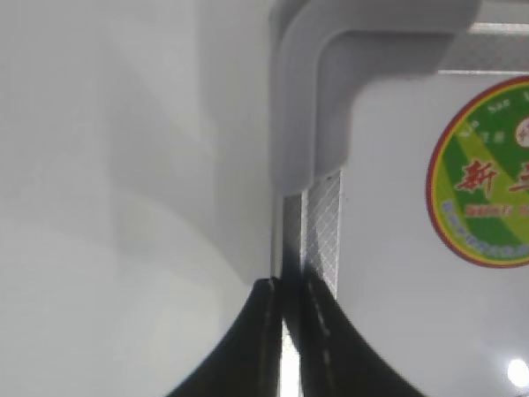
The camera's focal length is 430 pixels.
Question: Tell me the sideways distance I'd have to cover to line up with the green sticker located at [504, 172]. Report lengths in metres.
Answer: Right by 0.059 m.

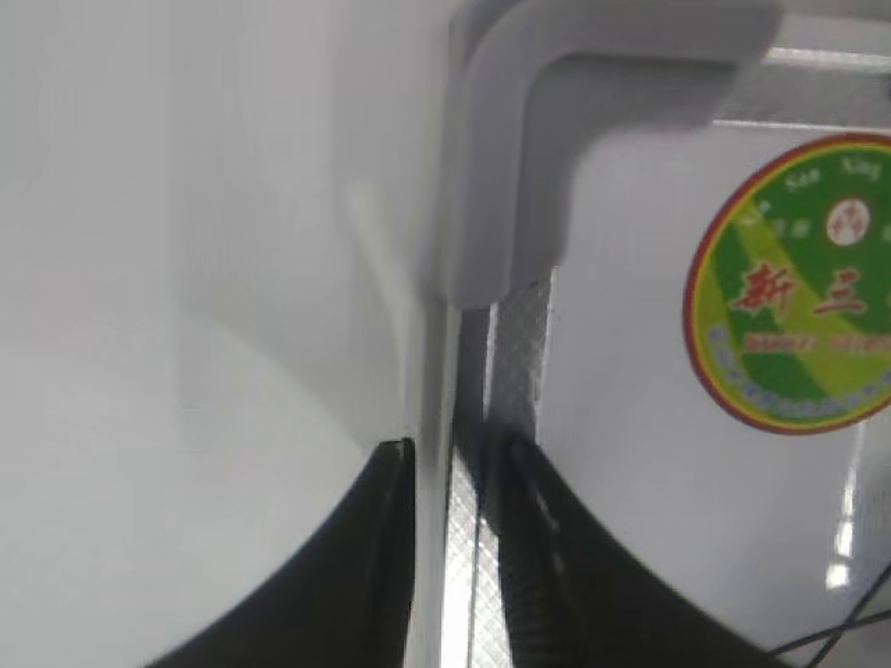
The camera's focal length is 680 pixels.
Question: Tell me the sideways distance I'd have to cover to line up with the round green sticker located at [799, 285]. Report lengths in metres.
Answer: Right by 0.060 m.

